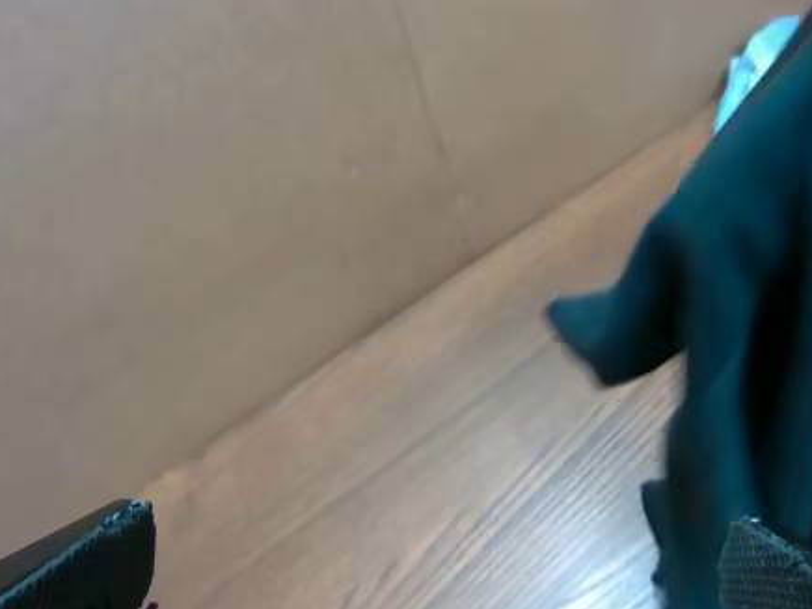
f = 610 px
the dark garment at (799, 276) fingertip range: 10.9 centimetres
